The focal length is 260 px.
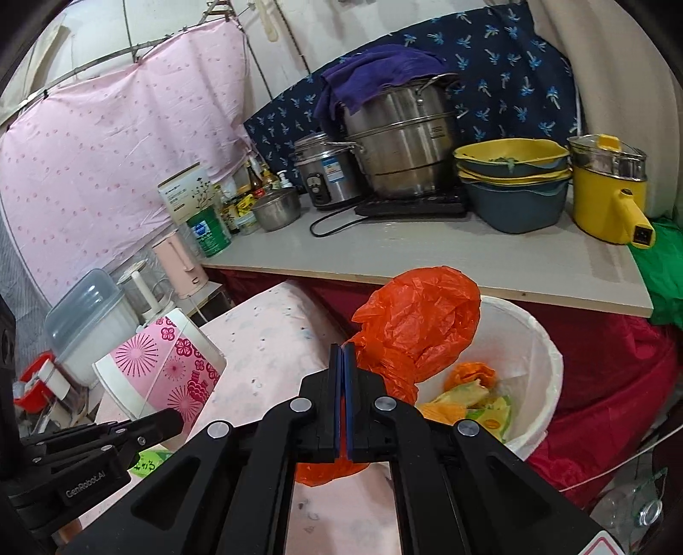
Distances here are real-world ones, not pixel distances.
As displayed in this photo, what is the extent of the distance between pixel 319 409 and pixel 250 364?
37.2cm

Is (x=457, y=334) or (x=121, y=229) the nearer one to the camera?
(x=457, y=334)

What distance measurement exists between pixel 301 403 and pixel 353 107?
52.1 centimetres

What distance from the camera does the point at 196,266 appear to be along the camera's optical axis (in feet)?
2.906

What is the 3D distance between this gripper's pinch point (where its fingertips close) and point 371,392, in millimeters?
41

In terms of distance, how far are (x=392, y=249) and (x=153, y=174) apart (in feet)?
3.524

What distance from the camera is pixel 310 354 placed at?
1.252ft

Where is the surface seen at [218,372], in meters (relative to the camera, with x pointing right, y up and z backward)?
(-0.094, -0.065, -0.176)

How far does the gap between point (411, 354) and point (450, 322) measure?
0.032m

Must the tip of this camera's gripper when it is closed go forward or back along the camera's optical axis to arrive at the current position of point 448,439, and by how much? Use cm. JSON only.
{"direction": "back", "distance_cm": 6.5}

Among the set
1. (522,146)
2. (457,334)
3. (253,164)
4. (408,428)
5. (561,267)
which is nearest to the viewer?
(408,428)

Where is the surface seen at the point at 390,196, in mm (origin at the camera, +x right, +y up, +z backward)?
(113, 217, -601)

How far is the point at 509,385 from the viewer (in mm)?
322

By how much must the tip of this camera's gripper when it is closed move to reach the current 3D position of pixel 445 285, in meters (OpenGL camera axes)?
(0.059, 0.037, -0.018)

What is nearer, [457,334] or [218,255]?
[457,334]

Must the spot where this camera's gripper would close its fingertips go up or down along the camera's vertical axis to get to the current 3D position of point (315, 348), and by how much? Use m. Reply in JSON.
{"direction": "down", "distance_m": 0.058}

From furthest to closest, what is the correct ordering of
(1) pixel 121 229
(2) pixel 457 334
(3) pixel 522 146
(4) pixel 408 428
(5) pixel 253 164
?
(5) pixel 253 164
(1) pixel 121 229
(3) pixel 522 146
(2) pixel 457 334
(4) pixel 408 428

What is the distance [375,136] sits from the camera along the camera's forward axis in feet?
1.638

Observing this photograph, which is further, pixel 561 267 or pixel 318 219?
pixel 318 219

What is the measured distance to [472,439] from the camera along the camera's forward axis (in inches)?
2.30

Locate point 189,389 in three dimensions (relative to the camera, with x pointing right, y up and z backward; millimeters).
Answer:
(-108, -71, -152)

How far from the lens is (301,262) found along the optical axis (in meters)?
0.597

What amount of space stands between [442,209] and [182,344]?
51.7cm

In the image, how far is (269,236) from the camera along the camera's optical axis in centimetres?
87.9

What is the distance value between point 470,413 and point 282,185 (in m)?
1.207

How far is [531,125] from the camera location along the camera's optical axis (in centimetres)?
46.7

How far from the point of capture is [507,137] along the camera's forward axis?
23.13 inches
